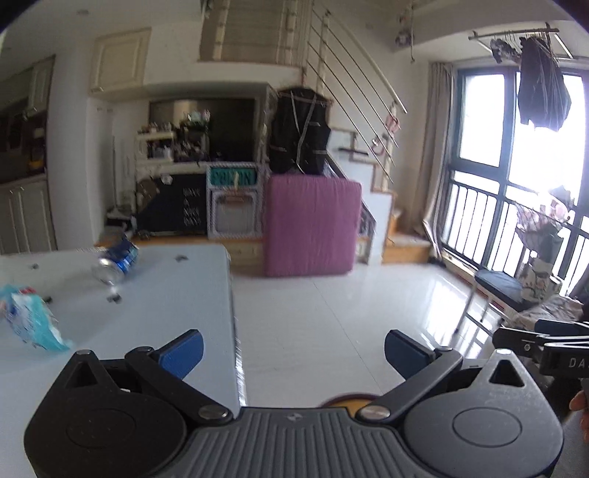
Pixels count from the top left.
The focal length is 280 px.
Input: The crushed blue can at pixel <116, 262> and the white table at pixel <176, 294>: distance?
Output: Roughly 13 cm.
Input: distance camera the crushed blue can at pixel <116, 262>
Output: The camera is 41 cm from the crushed blue can at pixel <116, 262>.
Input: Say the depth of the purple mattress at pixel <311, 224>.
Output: It's 199 cm away.
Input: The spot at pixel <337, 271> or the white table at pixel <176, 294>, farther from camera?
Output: My answer is the spot at pixel <337, 271>.
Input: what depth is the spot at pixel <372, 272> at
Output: 235 cm, roughly.
